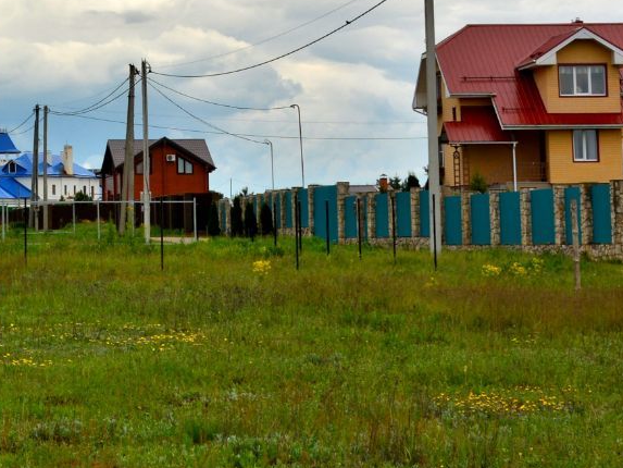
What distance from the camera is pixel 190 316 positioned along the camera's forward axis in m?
20.3

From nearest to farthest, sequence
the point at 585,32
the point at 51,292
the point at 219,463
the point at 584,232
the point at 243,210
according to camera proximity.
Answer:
the point at 219,463 → the point at 51,292 → the point at 584,232 → the point at 585,32 → the point at 243,210

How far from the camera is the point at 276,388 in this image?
1367 centimetres

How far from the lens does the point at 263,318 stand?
1992cm

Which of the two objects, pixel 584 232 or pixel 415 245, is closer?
pixel 584 232

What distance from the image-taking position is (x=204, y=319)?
19.9 m

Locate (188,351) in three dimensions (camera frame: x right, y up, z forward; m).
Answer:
(-1.61, -1.53, 16.21)

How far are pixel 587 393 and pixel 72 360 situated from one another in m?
6.16

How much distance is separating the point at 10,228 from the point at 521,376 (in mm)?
61029

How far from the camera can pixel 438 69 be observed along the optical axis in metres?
57.5

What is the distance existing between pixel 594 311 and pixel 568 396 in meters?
6.31

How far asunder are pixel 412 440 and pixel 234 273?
17435 mm

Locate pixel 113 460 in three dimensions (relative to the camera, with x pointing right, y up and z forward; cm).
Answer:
(-161, -185, 1008)

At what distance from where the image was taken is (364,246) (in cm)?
4334

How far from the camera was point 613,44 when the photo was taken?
179 feet

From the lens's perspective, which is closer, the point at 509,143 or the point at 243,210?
the point at 509,143

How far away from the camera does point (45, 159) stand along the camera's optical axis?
215 feet

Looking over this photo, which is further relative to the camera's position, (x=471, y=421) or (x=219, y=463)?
(x=471, y=421)

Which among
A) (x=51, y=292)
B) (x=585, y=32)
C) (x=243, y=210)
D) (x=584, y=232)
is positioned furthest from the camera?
(x=243, y=210)

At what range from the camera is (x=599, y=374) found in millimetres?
14853

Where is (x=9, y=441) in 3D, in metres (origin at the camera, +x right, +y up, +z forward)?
(-2.62, -1.80, 10.64)

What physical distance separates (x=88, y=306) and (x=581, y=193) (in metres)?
16.5

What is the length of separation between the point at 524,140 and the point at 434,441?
1746 inches
